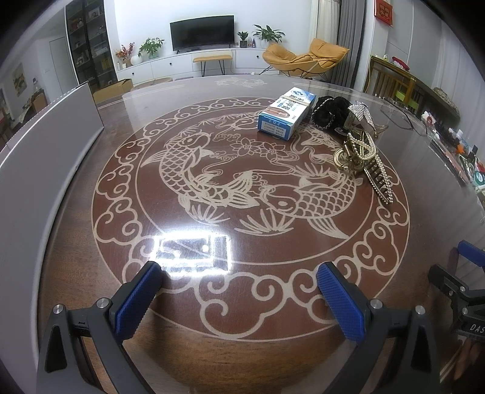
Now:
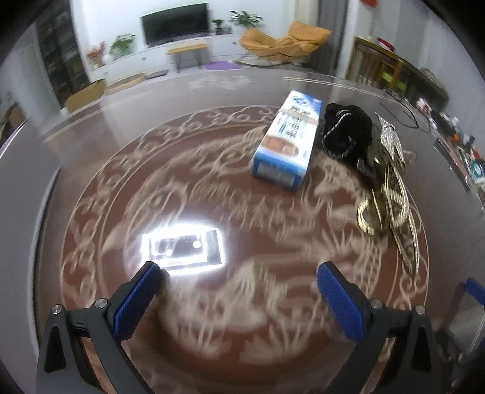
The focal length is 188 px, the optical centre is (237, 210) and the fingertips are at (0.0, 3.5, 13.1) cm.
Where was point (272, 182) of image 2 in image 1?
[271, 134]
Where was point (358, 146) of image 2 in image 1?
[337, 118]
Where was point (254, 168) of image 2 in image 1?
[258, 125]
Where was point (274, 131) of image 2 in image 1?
[274, 105]
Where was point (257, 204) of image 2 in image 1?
[258, 145]
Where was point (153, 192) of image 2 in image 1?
[186, 137]
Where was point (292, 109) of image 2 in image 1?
[291, 96]
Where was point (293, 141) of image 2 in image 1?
[286, 111]
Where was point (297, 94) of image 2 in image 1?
[297, 89]
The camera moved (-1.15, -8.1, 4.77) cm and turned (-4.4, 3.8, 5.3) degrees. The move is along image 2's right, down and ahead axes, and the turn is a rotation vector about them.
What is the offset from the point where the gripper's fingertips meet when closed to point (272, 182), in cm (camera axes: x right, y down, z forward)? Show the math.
Match in image 1: (271, 134)
Lens distortion: too large to triangulate
Depth by eye ≈ 14.7 cm
Right of the camera = (x - centre x) · depth / focal length = (272 - 237) · 14.7 / 188 = 2.7 cm
Down from the camera = (y - centre y) · depth / focal length = (182 - 210) · 14.7 / 188 = -2.2 cm
From the fingertips = (right, down, depth) - fingertips = (2.7, -2.2, 14.7) - (0.0, 3.5, 13.1) = (2.7, -5.7, 1.6) cm
Would the fingertips close on that exact spot? no
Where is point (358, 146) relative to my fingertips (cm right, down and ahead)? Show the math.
Match in image 1: (337, 118)
Lens distortion: too large to triangulate
Depth by eye ≈ 14.9 cm
Right of the camera ≈ 12.0 cm
Down from the camera ≈ -6.3 cm
From the fingertips = (right, down, depth) - fingertips = (12.0, -6.3, 14.9) - (0.0, 3.5, 13.1) = (12.0, -9.8, 1.8) cm
Would the fingertips close on that exact spot? no
